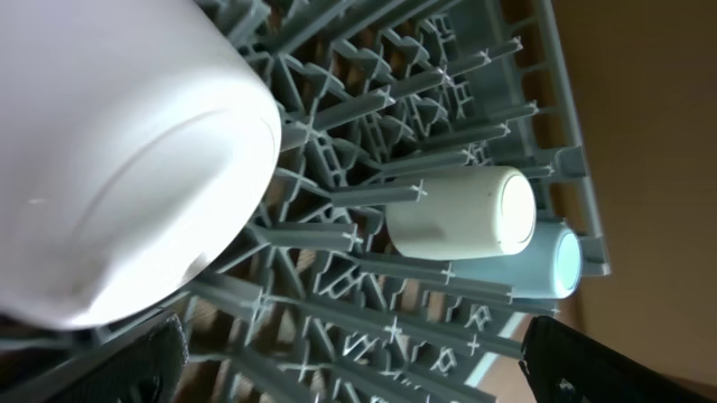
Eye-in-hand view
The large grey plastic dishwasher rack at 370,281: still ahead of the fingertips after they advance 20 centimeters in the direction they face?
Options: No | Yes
No
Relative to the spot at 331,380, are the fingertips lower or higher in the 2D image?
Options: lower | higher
higher
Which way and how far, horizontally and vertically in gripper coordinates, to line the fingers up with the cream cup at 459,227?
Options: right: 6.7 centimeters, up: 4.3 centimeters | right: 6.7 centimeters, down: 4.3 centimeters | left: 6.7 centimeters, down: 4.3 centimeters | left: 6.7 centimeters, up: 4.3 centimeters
right: 6.7 centimeters, down: 4.3 centimeters
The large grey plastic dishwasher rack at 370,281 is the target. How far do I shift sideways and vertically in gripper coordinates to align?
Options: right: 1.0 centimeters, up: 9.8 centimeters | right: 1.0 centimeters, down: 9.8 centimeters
right: 1.0 centimeters, down: 9.8 centimeters
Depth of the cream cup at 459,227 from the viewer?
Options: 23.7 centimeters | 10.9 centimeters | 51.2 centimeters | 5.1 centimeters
23.7 centimeters
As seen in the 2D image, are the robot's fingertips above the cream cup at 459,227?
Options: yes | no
no
